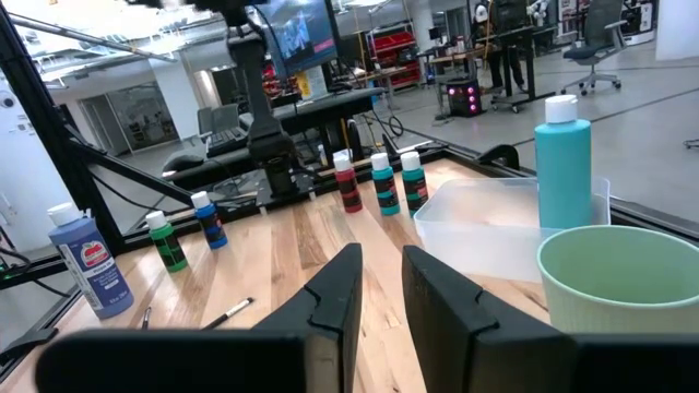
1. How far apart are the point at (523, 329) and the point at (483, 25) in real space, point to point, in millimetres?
approximately 4850 mm
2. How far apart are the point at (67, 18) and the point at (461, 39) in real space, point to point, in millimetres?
approximately 4520 mm
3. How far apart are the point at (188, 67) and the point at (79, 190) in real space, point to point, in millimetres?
approximately 4519 mm
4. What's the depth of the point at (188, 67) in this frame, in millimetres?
approximately 4536 mm
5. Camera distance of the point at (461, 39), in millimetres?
approximately 4291 mm
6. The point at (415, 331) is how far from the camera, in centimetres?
approximately 9.0 cm
